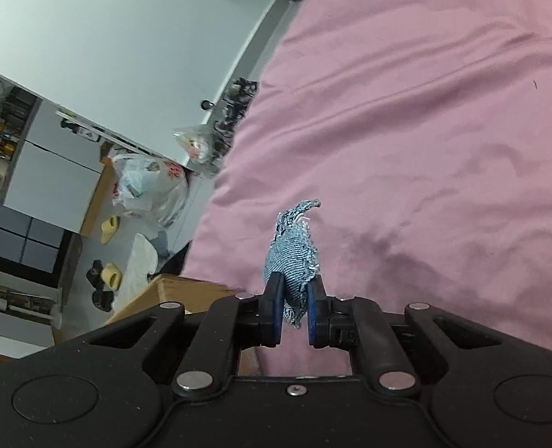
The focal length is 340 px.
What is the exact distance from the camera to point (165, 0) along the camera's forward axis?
1.041 meters

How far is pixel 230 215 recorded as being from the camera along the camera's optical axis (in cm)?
38.9

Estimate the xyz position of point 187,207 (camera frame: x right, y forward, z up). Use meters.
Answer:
(-0.355, 1.361, 0.063)

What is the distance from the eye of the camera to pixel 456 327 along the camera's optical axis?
0.078 meters

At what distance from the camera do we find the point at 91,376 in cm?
5.5

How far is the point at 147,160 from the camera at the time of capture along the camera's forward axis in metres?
1.298

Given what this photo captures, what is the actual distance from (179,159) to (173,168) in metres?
0.043

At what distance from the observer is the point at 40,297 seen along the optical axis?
2385 mm

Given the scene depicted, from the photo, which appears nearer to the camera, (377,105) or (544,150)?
(544,150)

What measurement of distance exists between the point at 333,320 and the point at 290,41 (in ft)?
1.318

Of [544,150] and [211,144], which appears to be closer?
[544,150]

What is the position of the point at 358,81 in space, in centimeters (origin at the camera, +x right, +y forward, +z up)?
(7.6, 29.9, 13.4)

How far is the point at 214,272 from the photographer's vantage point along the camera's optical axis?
38.6 centimetres

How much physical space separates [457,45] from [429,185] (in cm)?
12.7

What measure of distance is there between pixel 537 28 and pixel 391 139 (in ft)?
0.532

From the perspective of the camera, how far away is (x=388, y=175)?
0.852ft

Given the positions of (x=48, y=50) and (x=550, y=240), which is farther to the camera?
(x=48, y=50)

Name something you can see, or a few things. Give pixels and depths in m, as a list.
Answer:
- pink bedspread [472,125]: 0.215 m
